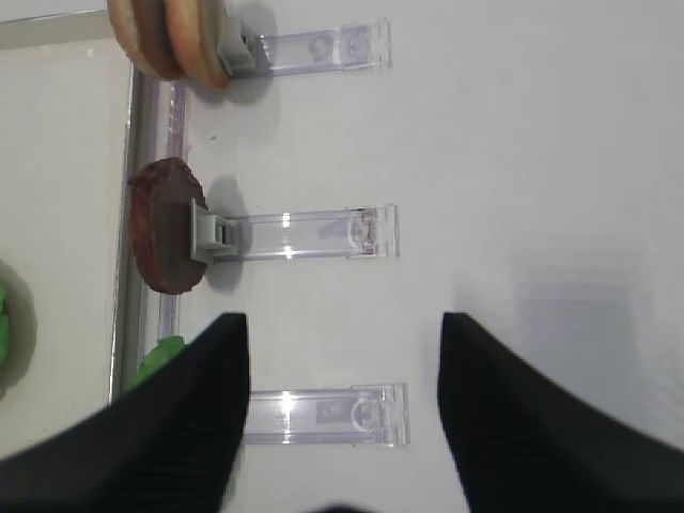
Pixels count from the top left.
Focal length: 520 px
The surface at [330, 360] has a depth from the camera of 36 cm.
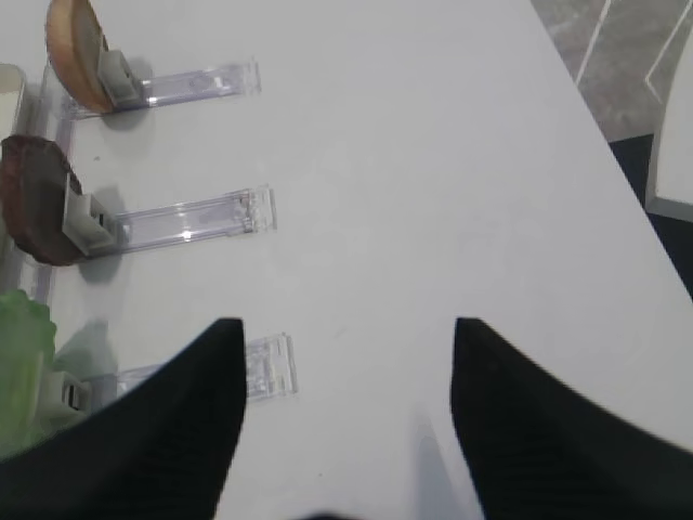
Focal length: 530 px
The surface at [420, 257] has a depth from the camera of 38 cm.
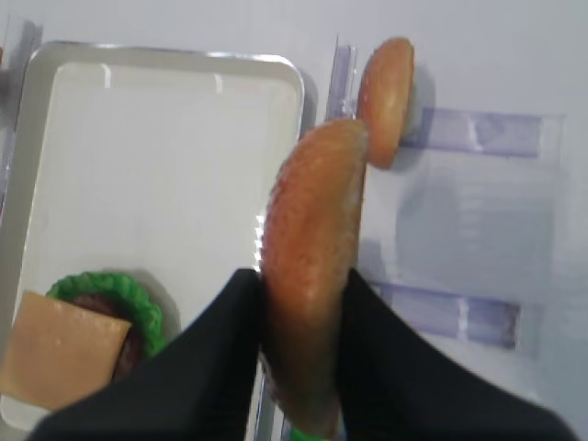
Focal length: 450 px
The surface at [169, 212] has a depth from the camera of 40 cm.
